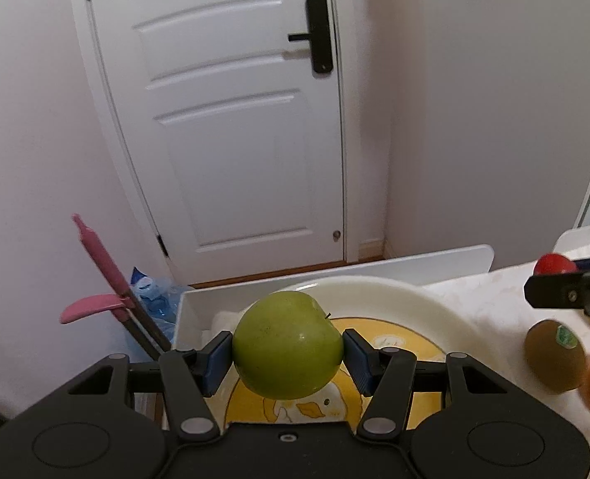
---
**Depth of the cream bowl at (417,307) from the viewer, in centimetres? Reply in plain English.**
Maybe 20.7 centimetres.

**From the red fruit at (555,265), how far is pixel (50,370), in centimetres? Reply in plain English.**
~82.1 centimetres

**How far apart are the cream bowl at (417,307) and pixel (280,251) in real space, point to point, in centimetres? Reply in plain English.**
Straight line: 113.4 centimetres.

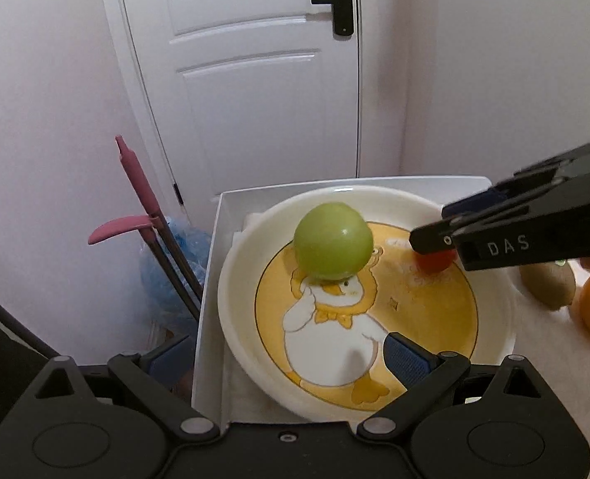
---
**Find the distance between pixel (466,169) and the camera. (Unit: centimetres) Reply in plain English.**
Depth: 75.4 centimetres.

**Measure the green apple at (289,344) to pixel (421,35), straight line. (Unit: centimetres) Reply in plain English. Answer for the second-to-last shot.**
I get 90.4 centimetres.

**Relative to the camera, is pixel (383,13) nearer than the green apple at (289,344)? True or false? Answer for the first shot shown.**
False.

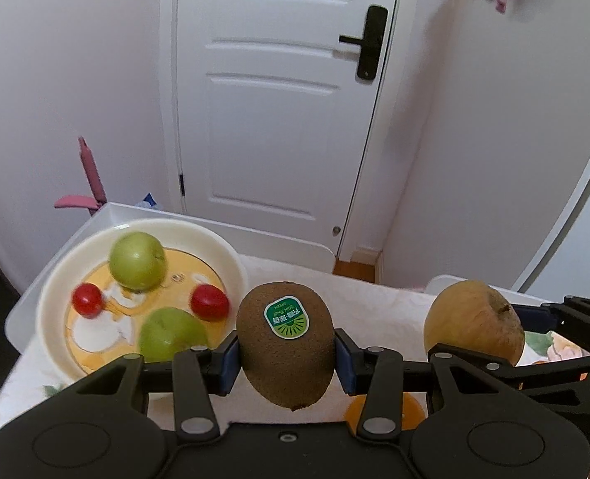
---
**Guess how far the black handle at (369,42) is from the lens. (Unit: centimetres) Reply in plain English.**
I'd say 84.3 centimetres.

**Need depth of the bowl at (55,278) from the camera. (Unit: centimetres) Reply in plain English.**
It's roughly 23.1 centimetres from the lens.

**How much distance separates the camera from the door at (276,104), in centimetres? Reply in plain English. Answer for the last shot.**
Maybe 106.4 centimetres.

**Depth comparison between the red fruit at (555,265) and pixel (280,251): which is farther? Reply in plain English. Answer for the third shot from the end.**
It's pixel (280,251).

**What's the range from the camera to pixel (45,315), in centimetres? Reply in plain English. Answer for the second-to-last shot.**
It's 47.7 centimetres away.

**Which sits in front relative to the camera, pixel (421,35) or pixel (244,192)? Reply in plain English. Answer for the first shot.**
Going with pixel (421,35).

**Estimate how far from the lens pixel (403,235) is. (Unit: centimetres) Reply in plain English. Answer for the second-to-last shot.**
Roughly 25.6 centimetres.

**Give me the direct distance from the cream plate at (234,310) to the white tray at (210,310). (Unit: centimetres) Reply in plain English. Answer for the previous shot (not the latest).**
That's roughly 1.6 centimetres.

